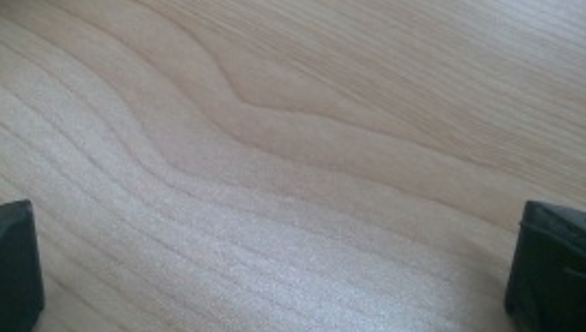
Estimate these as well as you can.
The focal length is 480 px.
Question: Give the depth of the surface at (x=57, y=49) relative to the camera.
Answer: 12.1 cm.

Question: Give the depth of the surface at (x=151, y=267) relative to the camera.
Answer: 9.6 cm.

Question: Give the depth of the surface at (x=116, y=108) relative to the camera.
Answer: 11.4 cm.

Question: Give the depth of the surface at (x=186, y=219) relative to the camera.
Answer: 10.2 cm.

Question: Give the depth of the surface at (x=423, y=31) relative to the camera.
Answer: 13.7 cm.

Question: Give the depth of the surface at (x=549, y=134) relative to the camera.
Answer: 12.4 cm.

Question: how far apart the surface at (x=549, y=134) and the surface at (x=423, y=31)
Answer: 4.2 cm.

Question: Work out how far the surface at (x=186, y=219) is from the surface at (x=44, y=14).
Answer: 7.5 cm.

